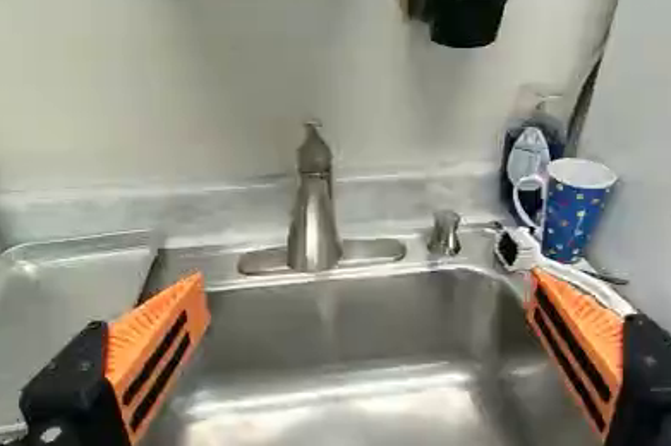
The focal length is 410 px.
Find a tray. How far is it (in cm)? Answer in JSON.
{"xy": [42, 290], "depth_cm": 58.1}
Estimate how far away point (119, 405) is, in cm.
11.9
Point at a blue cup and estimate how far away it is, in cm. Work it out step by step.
Position in the image: (579, 184)
Edges: (546, 198), (598, 221)
Apparent size = √((598 - 546)² + (221 - 198)²) = 57 px
Real size ≈ 7.6 cm
Depth = focal length · real size / apparent size = 410 · 7.6 / 57 = 54.7 cm
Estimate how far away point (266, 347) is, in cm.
63.1
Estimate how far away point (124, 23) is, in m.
0.54
